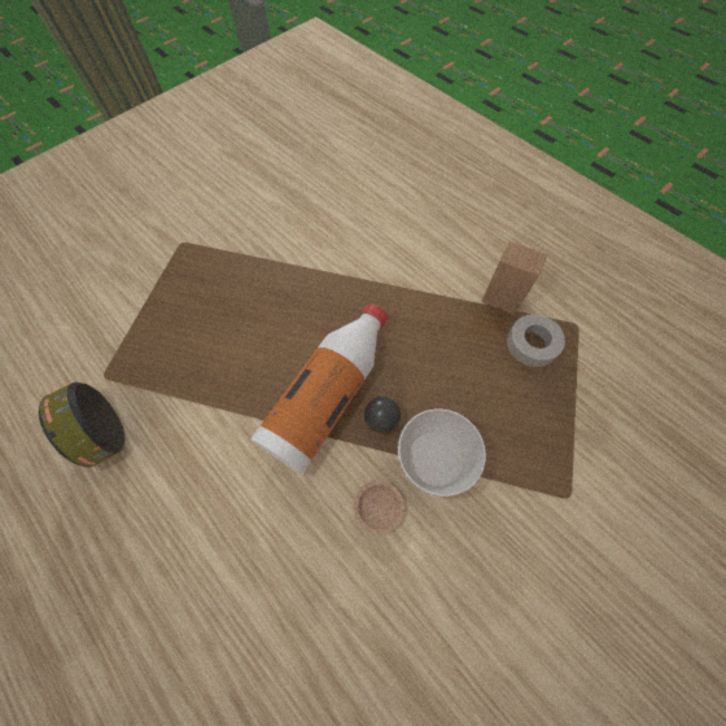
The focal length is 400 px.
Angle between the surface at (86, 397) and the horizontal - 90°
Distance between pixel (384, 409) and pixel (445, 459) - 8.6 centimetres
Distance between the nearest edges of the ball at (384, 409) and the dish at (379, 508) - 4.9 centimetres
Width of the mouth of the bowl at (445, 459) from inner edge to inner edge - 8.2 centimetres
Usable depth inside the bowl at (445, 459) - 3.8 centimetres
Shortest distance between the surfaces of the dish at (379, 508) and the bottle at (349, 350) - 5.7 centimetres
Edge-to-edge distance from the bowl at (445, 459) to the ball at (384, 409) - 1.3 centimetres
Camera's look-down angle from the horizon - 65°
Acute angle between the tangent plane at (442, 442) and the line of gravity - 89°
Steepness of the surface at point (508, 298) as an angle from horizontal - 90°
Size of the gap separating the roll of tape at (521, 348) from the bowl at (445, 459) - 12.0 centimetres
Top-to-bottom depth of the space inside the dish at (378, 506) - 0.8 centimetres
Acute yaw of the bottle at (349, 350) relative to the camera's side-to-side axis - 58°
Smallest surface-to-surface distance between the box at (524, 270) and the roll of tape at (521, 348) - 1.3 centimetres
